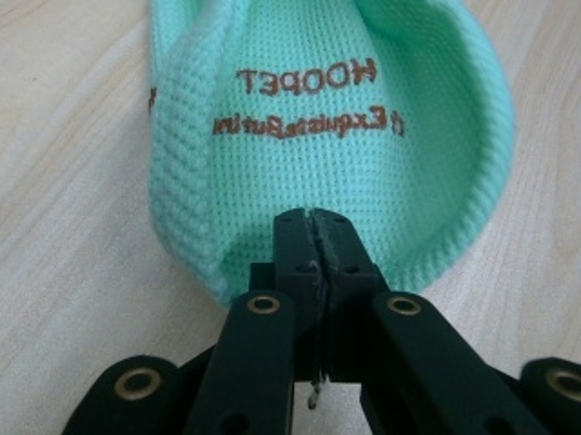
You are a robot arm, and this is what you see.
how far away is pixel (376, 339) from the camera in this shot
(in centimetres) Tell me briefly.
About 6.7cm.
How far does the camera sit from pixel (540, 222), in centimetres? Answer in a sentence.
It's roughly 13.4cm from the lens.
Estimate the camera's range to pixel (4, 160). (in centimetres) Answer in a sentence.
The camera is 10.9cm from pixel (4, 160).
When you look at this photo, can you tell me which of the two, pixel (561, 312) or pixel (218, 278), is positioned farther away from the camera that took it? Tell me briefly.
Pixel (561, 312), I'd say.
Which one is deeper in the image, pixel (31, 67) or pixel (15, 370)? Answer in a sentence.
That's pixel (31, 67).
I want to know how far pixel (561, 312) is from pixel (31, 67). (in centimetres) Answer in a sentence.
They're about 18.2cm apart.
